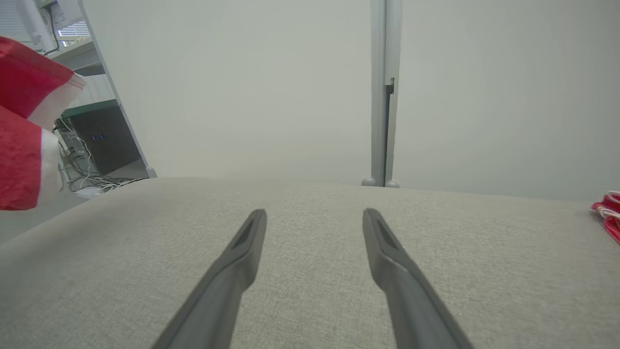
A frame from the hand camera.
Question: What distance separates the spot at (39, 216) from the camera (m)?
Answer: 1.202 metres from the camera.

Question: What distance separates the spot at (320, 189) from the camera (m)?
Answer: 0.390 metres from the camera.

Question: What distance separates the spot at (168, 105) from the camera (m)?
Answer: 0.842 metres from the camera.

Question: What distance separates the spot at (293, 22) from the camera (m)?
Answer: 0.577 metres from the camera.

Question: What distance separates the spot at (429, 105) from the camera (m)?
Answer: 0.544 metres from the camera.

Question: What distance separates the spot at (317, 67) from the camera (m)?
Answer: 0.607 metres from the camera.

